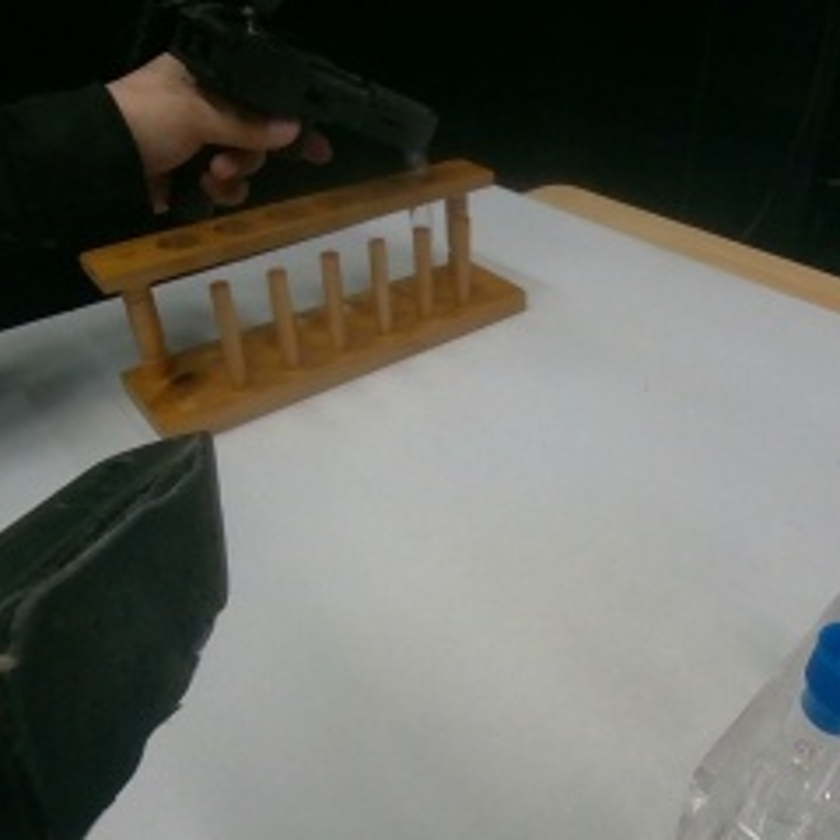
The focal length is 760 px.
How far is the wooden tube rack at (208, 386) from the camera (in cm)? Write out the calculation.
Real span ~ 20.2 cm
Opposite edges: (136, 345), (472, 257)
Apparent span = sqrt((472 - 136)**2 + (345 - 257)**2) = 347 px
Distance from the camera = focal length * real span / apparent span = 760 * 20.2 / 347 = 44.2 cm
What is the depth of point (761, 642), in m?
0.29
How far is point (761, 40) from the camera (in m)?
1.48
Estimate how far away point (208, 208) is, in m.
0.43
